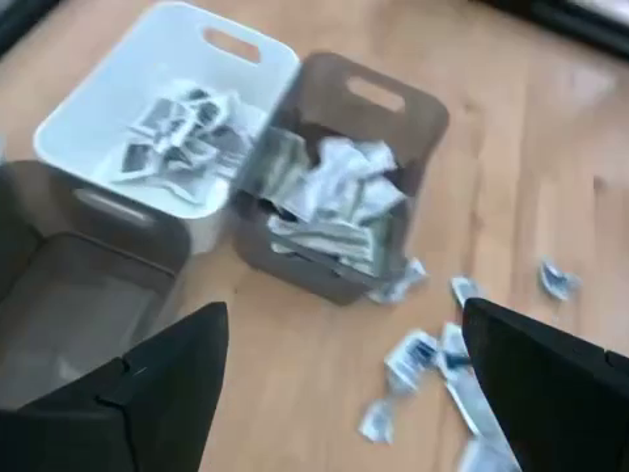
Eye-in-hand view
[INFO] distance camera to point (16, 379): 283 millimetres
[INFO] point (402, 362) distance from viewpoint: 349 millimetres
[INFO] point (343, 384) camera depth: 328 millimetres
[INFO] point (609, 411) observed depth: 61 millimetres
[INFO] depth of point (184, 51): 400 millimetres
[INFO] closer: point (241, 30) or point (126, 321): point (126, 321)
